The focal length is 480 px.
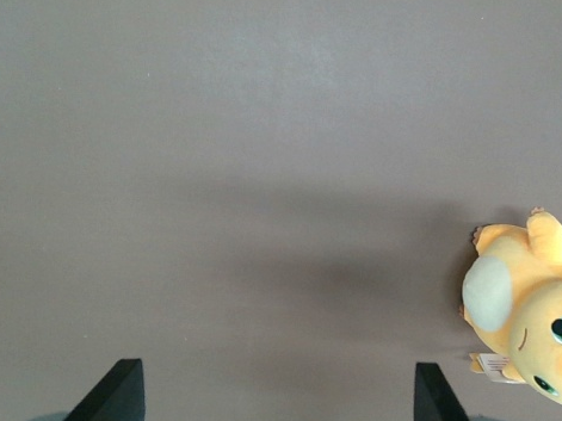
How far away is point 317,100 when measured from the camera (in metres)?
0.547

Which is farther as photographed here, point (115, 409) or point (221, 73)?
point (221, 73)

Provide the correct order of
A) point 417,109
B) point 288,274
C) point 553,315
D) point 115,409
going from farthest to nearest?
point 288,274, point 417,109, point 553,315, point 115,409

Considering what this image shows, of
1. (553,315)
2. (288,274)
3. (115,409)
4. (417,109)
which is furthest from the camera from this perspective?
(288,274)

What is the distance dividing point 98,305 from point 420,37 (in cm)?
50.9

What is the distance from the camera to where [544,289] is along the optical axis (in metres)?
0.422

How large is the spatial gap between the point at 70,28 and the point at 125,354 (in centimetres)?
43.1

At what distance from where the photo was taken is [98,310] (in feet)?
2.040

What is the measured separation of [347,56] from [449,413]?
481mm

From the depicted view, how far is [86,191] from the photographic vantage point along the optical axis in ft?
1.926

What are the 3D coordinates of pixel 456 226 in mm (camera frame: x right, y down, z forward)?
(217, 19, 571)

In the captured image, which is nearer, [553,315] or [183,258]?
[553,315]

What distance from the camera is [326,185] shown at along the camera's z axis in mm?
570

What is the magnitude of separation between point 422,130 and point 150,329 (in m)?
0.421

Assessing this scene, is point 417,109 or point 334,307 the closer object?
point 417,109

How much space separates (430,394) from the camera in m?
0.122

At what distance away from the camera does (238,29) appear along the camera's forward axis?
0.536 meters

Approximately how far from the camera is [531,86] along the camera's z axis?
0.530m

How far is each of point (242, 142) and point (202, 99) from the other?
0.067 metres

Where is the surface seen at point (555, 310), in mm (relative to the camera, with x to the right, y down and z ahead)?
(238, 87, 398)

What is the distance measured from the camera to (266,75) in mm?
544

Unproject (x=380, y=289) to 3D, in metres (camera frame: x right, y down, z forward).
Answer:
(0.126, 0.101, 0.597)

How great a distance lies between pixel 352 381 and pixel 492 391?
189mm
